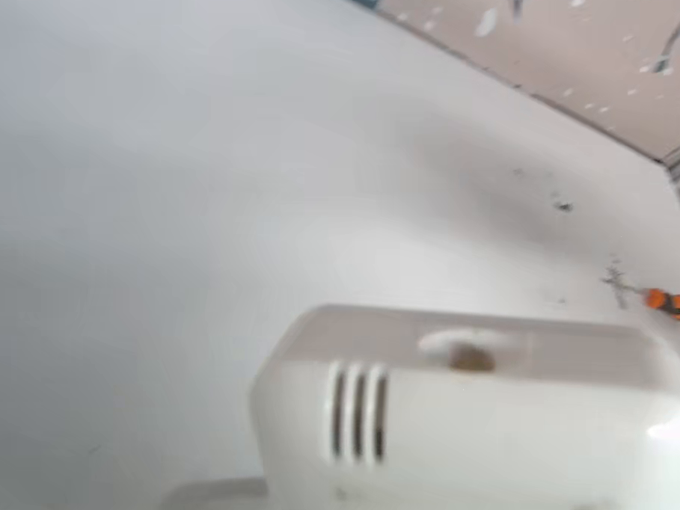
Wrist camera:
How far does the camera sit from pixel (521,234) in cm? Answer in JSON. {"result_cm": 40.5}
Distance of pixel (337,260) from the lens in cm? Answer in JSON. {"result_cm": 29.9}
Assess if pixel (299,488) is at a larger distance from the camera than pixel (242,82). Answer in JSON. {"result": false}
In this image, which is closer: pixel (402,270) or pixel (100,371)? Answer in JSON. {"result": "pixel (100,371)"}
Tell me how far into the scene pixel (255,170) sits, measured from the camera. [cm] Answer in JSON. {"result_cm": 30.1}
